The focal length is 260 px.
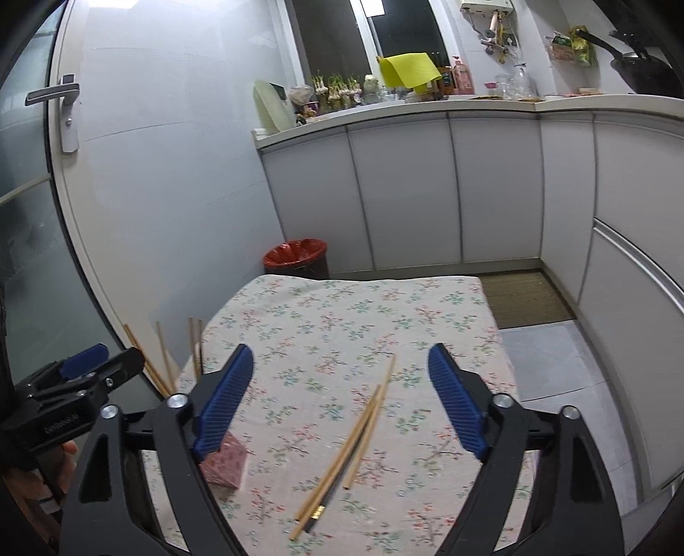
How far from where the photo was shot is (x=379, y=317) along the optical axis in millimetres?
522

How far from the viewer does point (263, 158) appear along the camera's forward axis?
3.416 feet

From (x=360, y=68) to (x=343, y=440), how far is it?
179.6cm

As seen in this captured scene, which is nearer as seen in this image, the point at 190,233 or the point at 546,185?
the point at 190,233

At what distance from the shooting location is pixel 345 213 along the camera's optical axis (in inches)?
43.12

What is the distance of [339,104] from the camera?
133.2 centimetres

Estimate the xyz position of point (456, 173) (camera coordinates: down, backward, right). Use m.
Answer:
(-0.414, -0.901, 0.445)

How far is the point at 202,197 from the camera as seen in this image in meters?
0.727

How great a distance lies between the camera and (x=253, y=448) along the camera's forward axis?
0.314m

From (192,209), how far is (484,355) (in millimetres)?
825

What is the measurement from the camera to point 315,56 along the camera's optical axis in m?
1.266

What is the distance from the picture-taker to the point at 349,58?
1230 mm

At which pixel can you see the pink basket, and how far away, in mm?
(227, 464), 253 mm

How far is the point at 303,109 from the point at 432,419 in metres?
1.642

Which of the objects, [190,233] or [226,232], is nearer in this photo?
[190,233]

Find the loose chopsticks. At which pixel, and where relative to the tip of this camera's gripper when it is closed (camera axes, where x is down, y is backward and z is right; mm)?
(346, 453), offset (189, -159, 5)

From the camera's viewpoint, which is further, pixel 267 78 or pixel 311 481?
pixel 267 78

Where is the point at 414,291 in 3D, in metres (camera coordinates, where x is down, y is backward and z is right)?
(0.027, -0.566, 0.159)

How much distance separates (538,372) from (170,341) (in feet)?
3.465
